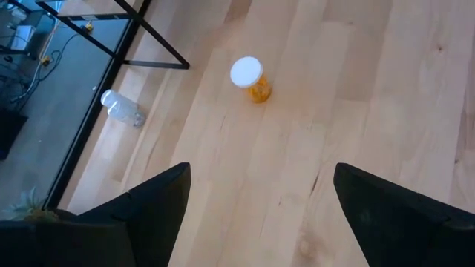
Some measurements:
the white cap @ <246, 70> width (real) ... 5 cm
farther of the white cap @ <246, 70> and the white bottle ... the white bottle
